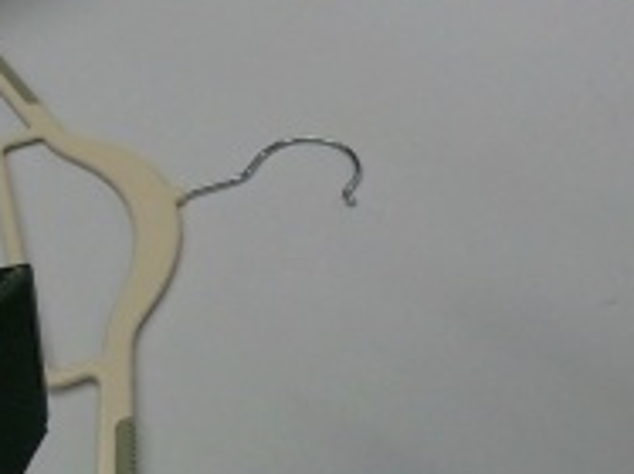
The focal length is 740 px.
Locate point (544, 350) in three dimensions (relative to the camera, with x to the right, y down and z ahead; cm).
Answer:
(7.6, 3.8, 25.0)

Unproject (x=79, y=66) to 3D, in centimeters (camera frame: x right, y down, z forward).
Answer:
(-12.9, -9.3, 39.8)

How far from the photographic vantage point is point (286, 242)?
29.3 centimetres

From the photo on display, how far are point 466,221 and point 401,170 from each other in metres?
0.040

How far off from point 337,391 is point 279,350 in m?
0.026

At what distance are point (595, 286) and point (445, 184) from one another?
0.248ft

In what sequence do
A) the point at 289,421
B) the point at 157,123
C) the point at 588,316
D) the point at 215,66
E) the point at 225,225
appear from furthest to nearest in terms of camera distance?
the point at 215,66, the point at 157,123, the point at 225,225, the point at 588,316, the point at 289,421

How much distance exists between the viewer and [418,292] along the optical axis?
0.890 feet

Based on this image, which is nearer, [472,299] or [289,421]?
[289,421]

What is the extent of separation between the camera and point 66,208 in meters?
0.315

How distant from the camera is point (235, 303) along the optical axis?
0.892ft

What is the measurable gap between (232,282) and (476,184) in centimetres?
11.2

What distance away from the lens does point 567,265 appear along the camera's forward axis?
27.7 centimetres

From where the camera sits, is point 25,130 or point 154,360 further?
point 25,130

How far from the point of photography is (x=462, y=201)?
30.5 cm

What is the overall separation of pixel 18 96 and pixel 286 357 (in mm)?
219

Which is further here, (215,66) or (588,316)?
(215,66)

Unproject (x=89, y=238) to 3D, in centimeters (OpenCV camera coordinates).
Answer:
(-9.4, 0.1, 30.0)

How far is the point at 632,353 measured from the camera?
24.7cm

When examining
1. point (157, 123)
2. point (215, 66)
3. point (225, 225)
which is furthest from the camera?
point (215, 66)

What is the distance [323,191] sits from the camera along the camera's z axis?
314mm

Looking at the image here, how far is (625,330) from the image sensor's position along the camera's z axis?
0.834ft

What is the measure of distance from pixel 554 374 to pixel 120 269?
16.4cm
